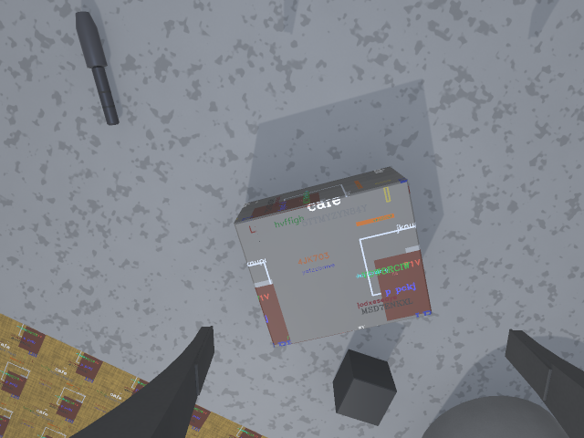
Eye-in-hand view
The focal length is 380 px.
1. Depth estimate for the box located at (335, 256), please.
18.8 centimetres
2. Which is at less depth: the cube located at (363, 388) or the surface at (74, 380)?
the cube located at (363, 388)
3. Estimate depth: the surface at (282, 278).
19.3 centimetres
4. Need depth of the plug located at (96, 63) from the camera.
19.4 centimetres
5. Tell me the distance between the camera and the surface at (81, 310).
24.7 centimetres
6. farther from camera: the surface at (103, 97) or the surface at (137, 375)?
the surface at (137, 375)
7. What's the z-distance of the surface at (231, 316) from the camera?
24.5 centimetres
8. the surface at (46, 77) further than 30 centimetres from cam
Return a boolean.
false
